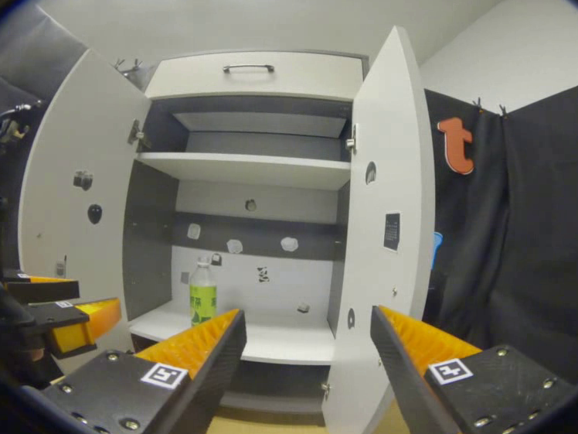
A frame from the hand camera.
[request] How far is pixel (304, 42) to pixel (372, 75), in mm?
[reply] It comes to 1983 millimeters.
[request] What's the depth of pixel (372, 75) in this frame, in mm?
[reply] Close to 320 millimeters.
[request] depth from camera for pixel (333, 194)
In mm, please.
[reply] Its depth is about 691 millimeters.
